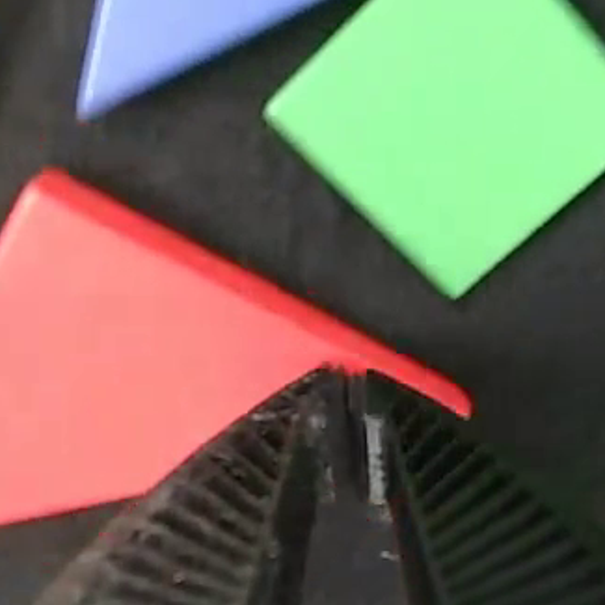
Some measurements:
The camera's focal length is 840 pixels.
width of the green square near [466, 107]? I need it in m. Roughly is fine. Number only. 0.03
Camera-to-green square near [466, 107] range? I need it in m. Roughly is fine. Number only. 0.10
